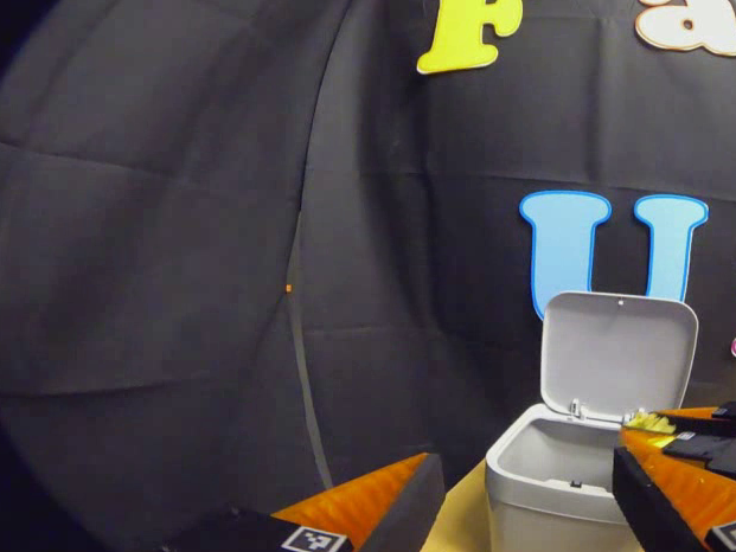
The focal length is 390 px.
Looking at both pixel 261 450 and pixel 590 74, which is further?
pixel 261 450

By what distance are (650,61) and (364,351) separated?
0.91 metres

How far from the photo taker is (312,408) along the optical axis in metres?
0.84

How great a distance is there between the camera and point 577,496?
288mm

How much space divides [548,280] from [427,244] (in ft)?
0.89

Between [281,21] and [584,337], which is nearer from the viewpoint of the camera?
[584,337]

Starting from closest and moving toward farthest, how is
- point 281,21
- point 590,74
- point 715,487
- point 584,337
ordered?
point 715,487 → point 584,337 → point 590,74 → point 281,21

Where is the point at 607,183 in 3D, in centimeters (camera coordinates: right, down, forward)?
(41.1, -19.3, 55.2)

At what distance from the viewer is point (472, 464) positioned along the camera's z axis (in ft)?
2.86

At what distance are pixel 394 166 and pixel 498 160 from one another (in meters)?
0.23

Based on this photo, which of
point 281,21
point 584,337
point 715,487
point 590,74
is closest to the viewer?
point 715,487

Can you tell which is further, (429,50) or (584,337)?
(429,50)

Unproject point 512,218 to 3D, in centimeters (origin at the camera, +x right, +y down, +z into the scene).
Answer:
(27.1, -12.6, 67.4)

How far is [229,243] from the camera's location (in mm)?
705

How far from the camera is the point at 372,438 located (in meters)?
0.86

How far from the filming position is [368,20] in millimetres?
781

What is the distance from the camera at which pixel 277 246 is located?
0.78 metres

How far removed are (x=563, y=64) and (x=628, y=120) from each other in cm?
19.3

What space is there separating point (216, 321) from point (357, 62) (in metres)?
0.70

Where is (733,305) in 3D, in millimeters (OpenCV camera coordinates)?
(609, 68, 422)

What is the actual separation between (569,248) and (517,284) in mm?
137

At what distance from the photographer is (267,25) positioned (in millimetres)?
671

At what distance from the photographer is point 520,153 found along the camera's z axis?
0.64 m
